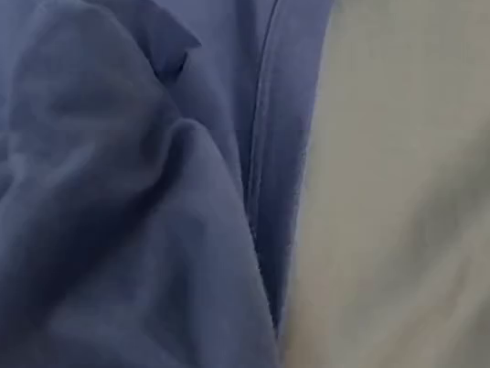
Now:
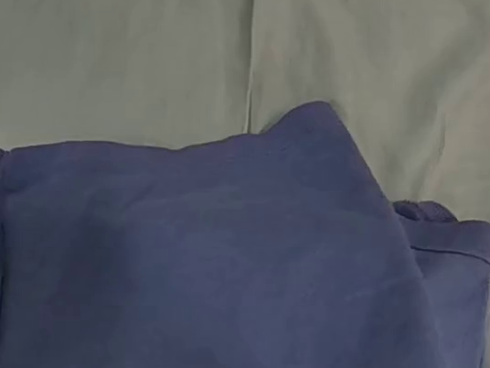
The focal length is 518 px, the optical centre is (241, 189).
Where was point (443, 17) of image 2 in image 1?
out of view
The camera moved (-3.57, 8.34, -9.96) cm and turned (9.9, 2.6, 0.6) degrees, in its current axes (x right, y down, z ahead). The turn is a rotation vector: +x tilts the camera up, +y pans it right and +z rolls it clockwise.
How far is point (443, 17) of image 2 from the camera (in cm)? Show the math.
In image 1: out of view, so can't triangulate
Depth by eye ≈ 28.3 cm
